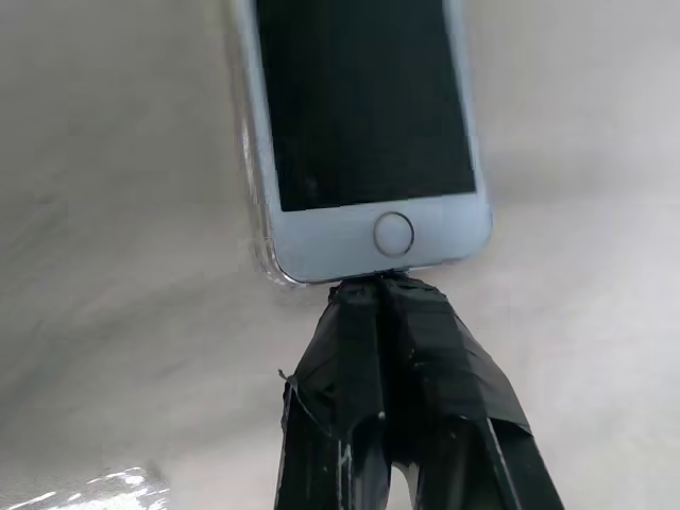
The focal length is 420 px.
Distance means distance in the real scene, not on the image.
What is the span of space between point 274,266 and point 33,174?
5.4cm

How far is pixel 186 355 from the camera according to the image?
100mm

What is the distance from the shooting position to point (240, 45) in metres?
0.092

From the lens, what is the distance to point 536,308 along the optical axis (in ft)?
0.442

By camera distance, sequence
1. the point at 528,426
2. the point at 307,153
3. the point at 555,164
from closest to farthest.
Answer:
the point at 528,426
the point at 307,153
the point at 555,164

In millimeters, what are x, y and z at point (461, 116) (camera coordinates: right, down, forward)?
(32, -35, 105)

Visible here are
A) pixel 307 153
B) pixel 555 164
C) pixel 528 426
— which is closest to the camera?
pixel 528 426

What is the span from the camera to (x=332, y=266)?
9.0 centimetres

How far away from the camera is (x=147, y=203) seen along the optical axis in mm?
94

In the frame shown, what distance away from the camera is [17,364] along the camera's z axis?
0.088 m

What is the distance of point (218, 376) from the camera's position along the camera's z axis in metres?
0.102

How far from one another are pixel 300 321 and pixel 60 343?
0.054m

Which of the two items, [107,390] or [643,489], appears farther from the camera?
[643,489]

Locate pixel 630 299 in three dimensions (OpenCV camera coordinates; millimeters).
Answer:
(107, 16, 150)

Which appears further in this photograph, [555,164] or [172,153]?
[555,164]

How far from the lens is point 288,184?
0.291ft

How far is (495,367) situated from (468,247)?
0.040m

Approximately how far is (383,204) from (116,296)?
0.063 m

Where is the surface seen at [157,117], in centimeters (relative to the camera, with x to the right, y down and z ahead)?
(-3.9, -3.1, 9.2)

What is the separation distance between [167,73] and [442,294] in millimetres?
76

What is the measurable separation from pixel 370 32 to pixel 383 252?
0.051 metres

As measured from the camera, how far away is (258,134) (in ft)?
0.294

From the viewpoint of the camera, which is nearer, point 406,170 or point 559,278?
point 406,170
